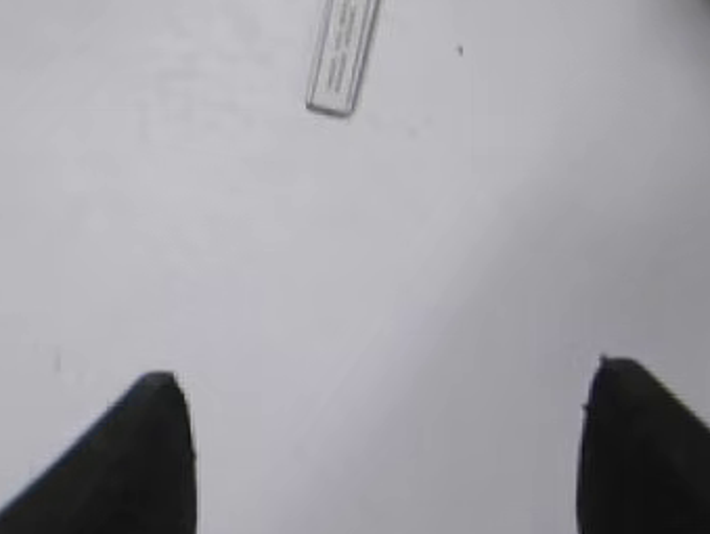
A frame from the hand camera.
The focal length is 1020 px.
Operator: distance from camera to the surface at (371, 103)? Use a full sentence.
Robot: From the viewpoint of this photo, the surface at (371, 103) is 34.3 centimetres away.
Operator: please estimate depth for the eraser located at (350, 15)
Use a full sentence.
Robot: The camera sees the eraser located at (350, 15) at a depth of 33.0 centimetres.
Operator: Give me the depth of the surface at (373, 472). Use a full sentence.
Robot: The photo places the surface at (373, 472) at a depth of 35.8 centimetres.
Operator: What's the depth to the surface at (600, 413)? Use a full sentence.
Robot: From the viewpoint of this photo, the surface at (600, 413) is 11.1 centimetres away.
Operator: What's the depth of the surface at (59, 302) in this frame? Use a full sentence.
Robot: The distance from the camera to the surface at (59, 302) comes out to 35.1 centimetres.
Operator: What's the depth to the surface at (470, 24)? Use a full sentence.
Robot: The surface at (470, 24) appears at a camera distance of 33.9 centimetres.
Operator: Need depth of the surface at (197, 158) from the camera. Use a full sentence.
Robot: The estimated depth of the surface at (197, 158) from the camera is 34.5 centimetres.
